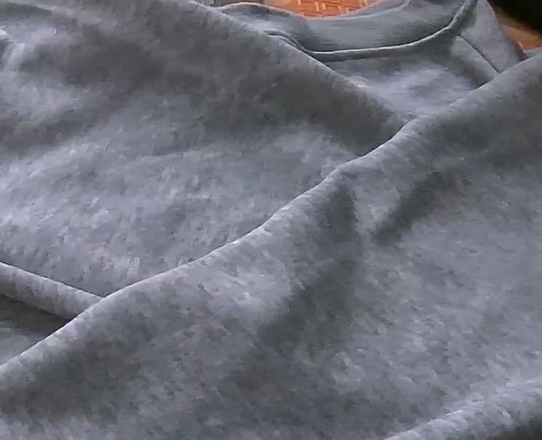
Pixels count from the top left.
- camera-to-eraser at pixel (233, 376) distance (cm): no eraser in view
- depth to the spot at (122, 238) (cm): 22.0
- Distance (the spot at (220, 162), the grey sweatshirt at pixel (207, 220)) (cm): 3.2
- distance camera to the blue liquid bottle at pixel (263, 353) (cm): can't see any blue liquid bottle
